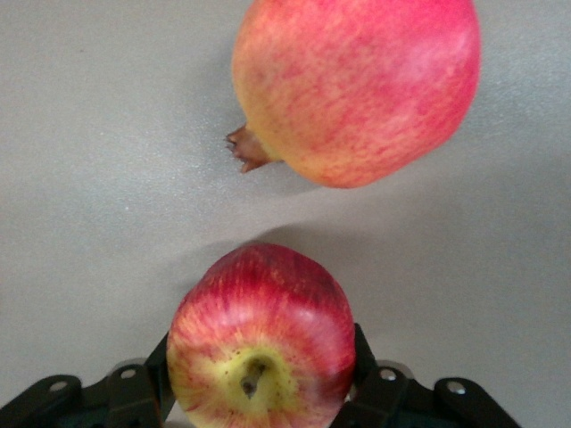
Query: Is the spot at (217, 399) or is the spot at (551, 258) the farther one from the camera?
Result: The spot at (551, 258)
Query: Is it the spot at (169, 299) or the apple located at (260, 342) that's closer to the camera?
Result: The apple located at (260, 342)
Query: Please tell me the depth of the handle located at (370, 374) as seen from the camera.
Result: The camera can't see the handle from here.
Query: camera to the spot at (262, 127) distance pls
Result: 10.3 cm
